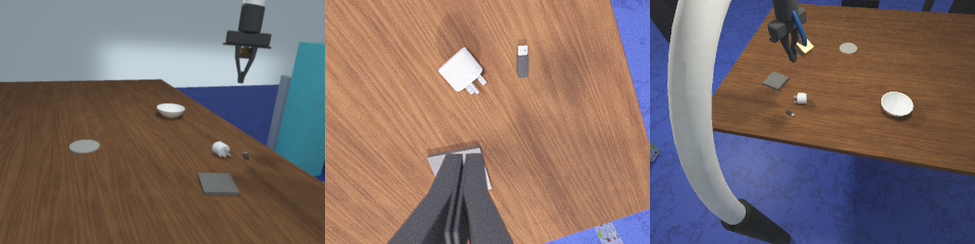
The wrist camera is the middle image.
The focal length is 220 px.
range to the USB stick located at (523,62): 30 centimeters
the plug located at (463,71) z-depth: 27 centimeters
distant one of the spot at pixel (486,28), the spot at pixel (376,155): the spot at pixel (376,155)
the spot at pixel (346,193) depth from viewpoint: 42 centimeters
deeper object, the spot at pixel (576,181) vs the spot at pixel (330,117): the spot at pixel (576,181)
distance from camera to the spot at pixel (520,168): 39 centimeters
distance camera to the spot at pixel (422,122): 35 centimeters
